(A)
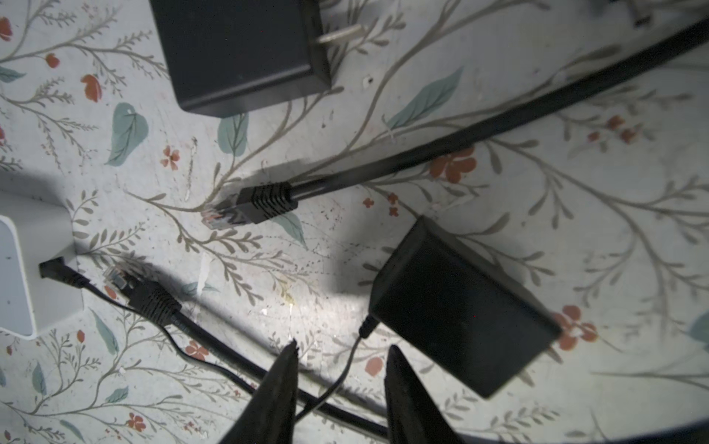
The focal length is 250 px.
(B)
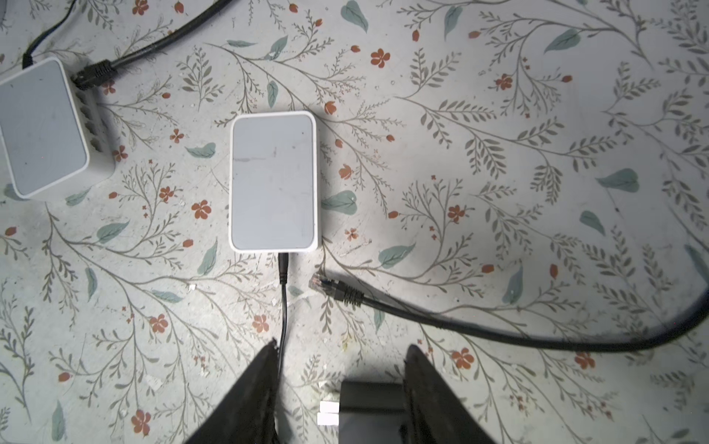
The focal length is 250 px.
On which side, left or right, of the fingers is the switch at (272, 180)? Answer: left
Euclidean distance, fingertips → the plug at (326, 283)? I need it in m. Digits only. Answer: 0.101
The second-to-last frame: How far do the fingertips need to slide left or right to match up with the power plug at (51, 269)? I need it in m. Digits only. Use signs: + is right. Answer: -0.153
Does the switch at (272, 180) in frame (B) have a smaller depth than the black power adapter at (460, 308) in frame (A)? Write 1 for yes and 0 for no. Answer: 0
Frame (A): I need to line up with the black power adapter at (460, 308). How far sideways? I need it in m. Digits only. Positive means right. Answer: 0.039
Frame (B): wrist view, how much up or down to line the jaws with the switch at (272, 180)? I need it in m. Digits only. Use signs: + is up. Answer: 0.023
